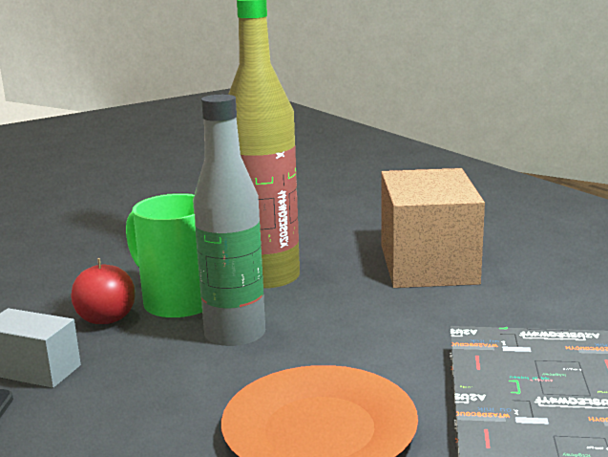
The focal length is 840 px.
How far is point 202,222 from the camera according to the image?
75.6 centimetres

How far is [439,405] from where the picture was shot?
687 mm

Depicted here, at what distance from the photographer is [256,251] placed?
0.775 meters

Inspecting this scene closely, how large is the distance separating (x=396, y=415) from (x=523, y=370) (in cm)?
11.6

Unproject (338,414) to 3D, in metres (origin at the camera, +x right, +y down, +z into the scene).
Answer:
(0.028, 0.150, 0.674)

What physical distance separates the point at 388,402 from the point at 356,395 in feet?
0.104

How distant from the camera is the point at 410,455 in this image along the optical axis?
62.7cm

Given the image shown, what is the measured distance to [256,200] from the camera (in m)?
0.763

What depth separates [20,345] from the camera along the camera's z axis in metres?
0.730

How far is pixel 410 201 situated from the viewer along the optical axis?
34.43 inches

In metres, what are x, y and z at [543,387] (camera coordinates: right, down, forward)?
(0.191, 0.127, 0.661)

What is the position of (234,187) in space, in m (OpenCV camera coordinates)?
(-0.062, -0.036, 0.745)

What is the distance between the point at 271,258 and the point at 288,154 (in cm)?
11.4

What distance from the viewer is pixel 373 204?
45.30 inches

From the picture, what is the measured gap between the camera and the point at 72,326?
75.0 centimetres

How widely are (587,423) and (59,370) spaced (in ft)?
1.456

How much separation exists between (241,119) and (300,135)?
664mm
